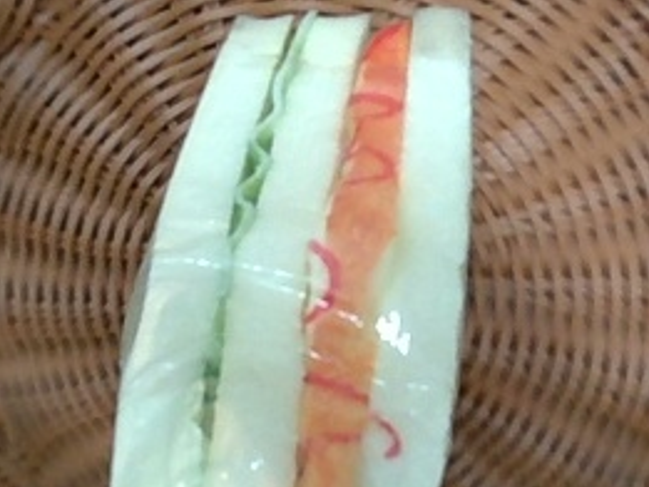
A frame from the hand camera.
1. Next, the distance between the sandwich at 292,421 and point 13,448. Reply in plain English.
The estimated distance from point 13,448 to the sandwich at 292,421 is 17.8 centimeters.
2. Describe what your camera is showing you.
A sandwich with white bread lies on a brown woven surface that looks like a basket. One layer has a thin, wavy green filling, and the other has an orange filling with red curly strands on it. Bright glints suggest it is in clear wrapping.
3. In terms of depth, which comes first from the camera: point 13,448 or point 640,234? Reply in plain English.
Checking point 13,448 against point 640,234, the one with less depth is point 640,234.
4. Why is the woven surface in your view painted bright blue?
It isn't blue; the woven surface is brown.
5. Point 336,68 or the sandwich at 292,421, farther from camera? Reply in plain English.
Of point 336,68 and the sandwich at 292,421, the more remote from the camera is point 336,68.
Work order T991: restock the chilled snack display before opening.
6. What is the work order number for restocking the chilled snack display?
T991
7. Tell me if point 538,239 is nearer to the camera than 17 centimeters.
No.
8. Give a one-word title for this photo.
Lunch
